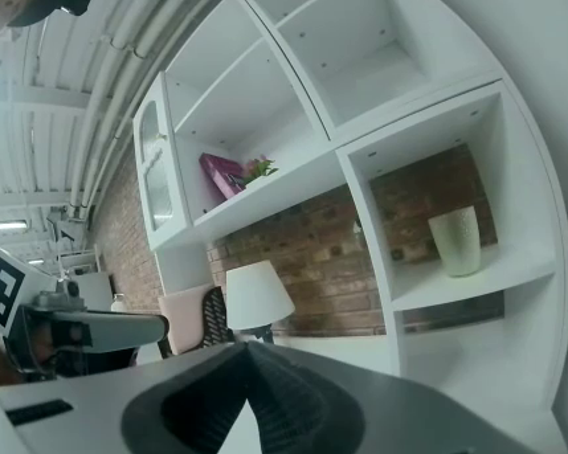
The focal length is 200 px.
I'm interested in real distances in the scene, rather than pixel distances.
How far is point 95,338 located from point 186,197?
1.541ft

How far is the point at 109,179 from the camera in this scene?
1845mm

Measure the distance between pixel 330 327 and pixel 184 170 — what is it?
2.280ft

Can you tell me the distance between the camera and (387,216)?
55.4 cm

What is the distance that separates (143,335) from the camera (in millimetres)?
121

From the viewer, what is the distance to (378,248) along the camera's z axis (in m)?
0.283

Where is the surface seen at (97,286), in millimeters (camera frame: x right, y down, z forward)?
(-2331, 723, 1793)

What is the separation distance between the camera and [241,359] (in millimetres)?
88

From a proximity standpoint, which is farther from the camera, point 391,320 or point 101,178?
point 101,178

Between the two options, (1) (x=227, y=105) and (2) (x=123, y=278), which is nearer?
(1) (x=227, y=105)

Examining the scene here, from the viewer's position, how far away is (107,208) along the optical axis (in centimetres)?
192.8

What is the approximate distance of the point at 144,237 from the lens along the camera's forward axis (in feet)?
4.384

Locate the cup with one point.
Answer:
(460, 241)

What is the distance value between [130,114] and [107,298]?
2199 millimetres

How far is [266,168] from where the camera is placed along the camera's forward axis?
0.575 metres

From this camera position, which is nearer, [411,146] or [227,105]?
[411,146]

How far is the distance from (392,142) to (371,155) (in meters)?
0.043

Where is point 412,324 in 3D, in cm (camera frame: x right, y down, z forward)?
(38.4, 27.3, 50.9)
